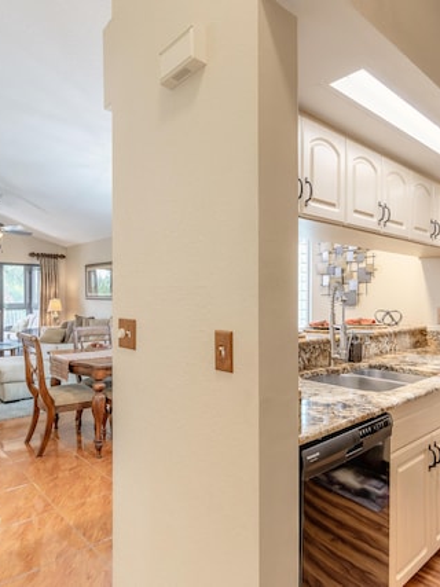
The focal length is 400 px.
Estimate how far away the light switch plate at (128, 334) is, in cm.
144.2
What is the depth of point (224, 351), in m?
1.038
